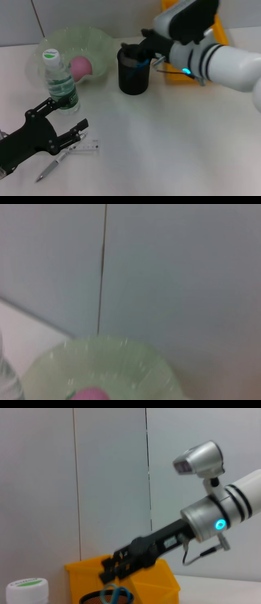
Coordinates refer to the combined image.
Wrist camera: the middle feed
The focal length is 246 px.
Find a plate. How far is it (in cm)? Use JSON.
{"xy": [110, 368], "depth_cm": 43.2}
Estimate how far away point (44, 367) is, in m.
0.38
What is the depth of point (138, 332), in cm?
43.5
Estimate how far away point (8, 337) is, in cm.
52.0
